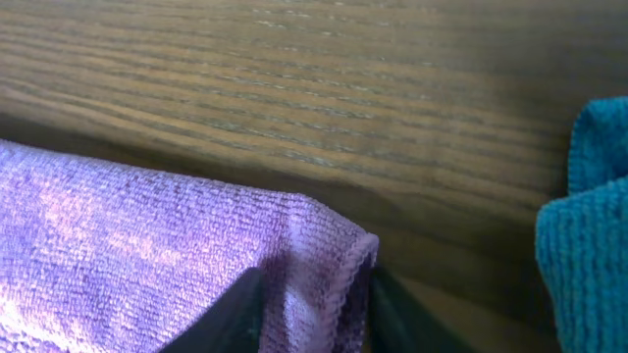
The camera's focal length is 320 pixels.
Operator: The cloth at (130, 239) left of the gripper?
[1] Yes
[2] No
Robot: 1
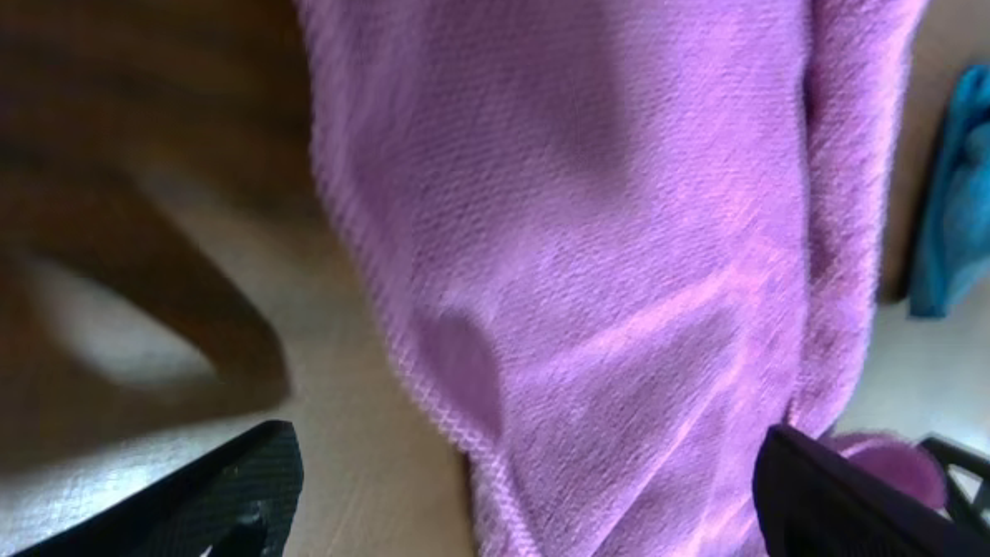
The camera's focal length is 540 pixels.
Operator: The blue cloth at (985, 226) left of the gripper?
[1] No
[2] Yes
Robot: 1
